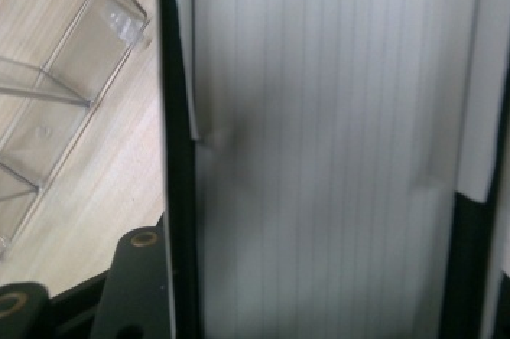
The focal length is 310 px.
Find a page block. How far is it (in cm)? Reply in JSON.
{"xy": [318, 166], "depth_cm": 5.6}
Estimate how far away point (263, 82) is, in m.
0.05
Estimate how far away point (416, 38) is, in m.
0.05
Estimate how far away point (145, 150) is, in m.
0.25
